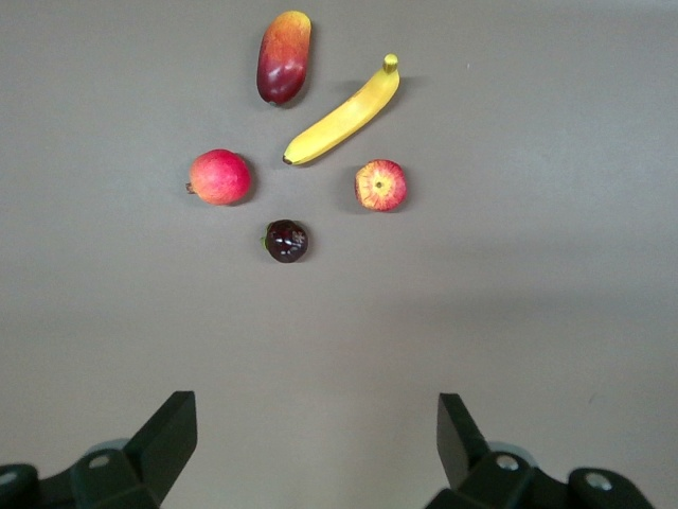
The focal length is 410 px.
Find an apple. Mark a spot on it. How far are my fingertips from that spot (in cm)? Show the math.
Where the fingertips would meet: at (316, 414), depth ~ 16.4 cm
Apple: at (379, 179), depth ~ 53.5 cm
Ahead = object depth - fingertip depth = 53.5 - 16.4 = 37.1 cm
Right of the fingertips ~ 5.9 cm
Down from the fingertips ~ -16.5 cm
Straight-line distance = sqrt(ahead**2 + right**2 + down**2) = sqrt(37.1**2 + 5.9**2 + (-16.5)**2) = 41.0 cm
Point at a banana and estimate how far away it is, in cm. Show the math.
Position in the image: (366, 103)
Edges: (294, 163), (396, 71)
Size in the image = sqrt((396 - 294)**2 + (163 - 71)**2) = 137 px
Actual size ~ 17.5 cm
Distance = focal length * actual size / size in the image = 410 * 17.5 / 137 = 52.4 cm
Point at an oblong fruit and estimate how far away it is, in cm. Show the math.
Position in the image: (286, 41)
Edges: (260, 54), (307, 60)
Size in the image = sqrt((307 - 260)**2 + (60 - 54)**2) = 47 px
Actual size ~ 6.2 cm
Distance = focal length * actual size / size in the image = 410 * 6.2 / 47 = 54.1 cm
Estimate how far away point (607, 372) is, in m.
0.619
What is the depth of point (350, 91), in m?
0.583
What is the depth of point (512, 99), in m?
0.574
